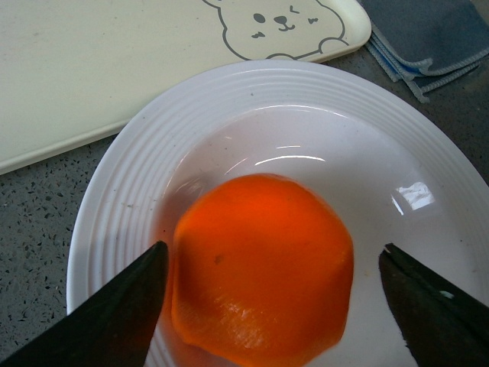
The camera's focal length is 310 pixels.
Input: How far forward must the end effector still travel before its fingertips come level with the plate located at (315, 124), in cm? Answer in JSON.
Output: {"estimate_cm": 9.0}
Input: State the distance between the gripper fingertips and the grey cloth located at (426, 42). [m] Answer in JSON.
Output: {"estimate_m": 0.261}
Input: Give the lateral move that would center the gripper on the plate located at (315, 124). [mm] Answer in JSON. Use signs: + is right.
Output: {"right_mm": 32}
